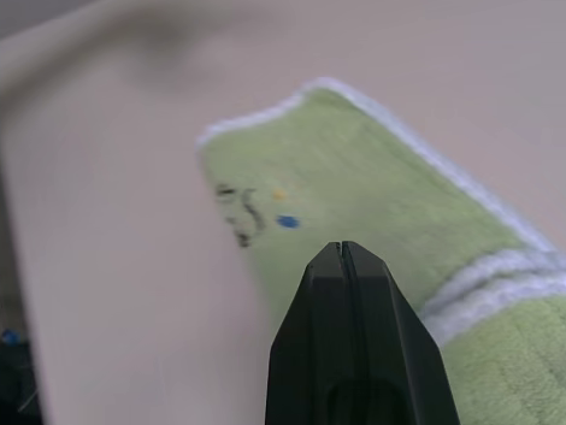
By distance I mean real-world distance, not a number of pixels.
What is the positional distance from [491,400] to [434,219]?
9.1 cm

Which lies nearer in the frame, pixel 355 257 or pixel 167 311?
pixel 355 257

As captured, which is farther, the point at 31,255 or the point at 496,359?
the point at 31,255

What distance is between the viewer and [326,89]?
32.3 cm

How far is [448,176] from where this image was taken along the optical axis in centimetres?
24.2

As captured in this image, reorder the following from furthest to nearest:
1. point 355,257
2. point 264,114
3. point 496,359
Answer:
1. point 264,114
2. point 496,359
3. point 355,257

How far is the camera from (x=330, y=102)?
0.313 m

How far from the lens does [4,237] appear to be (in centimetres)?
104.4

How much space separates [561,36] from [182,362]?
29.2 centimetres

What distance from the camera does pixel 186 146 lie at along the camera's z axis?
33.7cm

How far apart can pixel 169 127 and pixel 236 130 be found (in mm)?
64

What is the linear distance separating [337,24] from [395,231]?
223 millimetres

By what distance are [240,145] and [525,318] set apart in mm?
201

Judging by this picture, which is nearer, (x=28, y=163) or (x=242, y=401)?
(x=242, y=401)

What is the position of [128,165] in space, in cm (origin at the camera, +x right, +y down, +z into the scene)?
(-11.0, -3.3, 34.1)

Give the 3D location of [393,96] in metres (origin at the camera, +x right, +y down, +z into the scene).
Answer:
(0.071, -0.074, 0.301)

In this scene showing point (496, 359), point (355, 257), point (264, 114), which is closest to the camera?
point (355, 257)

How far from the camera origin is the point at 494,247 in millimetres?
206

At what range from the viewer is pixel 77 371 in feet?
0.782

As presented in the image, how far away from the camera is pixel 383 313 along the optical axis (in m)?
0.093

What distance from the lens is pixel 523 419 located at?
155mm

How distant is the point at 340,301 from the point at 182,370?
5.78 inches

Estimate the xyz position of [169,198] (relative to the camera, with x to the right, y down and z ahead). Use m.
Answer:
(-0.073, -0.009, 0.305)
